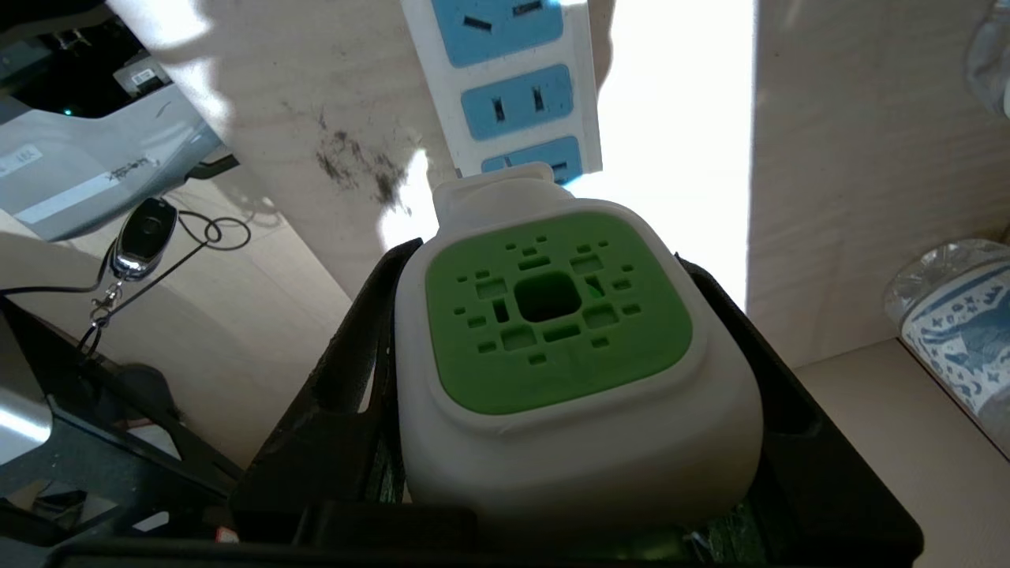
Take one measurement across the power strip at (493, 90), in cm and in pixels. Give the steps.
Real size ≈ 5.2 cm
Edges: (431, 95), (594, 82)
Size in the image = √((594 − 431)² + (95 − 82)²) = 164 px
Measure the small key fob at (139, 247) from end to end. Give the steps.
Real size ≈ 6.5 cm
Edges: (125, 280), (162, 199)
Size in the image = √((162 − 125)² + (280 − 199)²) = 89 px
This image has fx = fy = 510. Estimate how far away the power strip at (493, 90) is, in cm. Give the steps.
Distance = focal length × real size / size in the image = 510 × 5.2 / 164 = 16.2 cm
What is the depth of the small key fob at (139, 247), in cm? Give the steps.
Distance = focal length × real size / size in the image = 510 × 6.5 / 89 = 37.2 cm
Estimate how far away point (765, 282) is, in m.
0.290
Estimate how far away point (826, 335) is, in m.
0.341
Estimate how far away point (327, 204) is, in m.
0.215
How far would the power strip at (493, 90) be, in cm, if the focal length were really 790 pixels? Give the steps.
Distance = focal length × real size / size in the image = 790 × 5.2 / 164 = 25.0 cm
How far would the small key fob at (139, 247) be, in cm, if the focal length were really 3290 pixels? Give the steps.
Distance = focal length × real size / size in the image = 3290 × 6.5 / 89 = 240.3 cm
